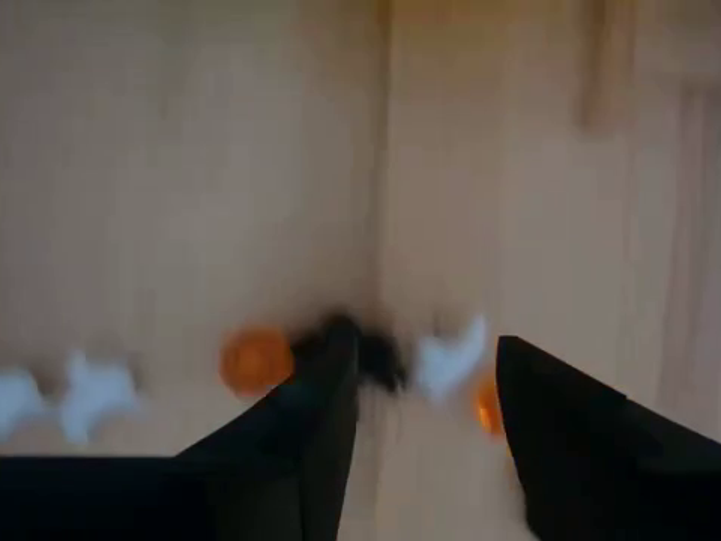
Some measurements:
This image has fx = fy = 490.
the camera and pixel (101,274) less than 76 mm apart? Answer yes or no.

no

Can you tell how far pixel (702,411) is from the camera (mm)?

189 mm

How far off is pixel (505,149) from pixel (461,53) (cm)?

3.7 cm

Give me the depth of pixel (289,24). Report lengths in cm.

16.3 cm

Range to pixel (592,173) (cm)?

17.9 cm

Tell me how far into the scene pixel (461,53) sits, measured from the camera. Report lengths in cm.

17.1 cm

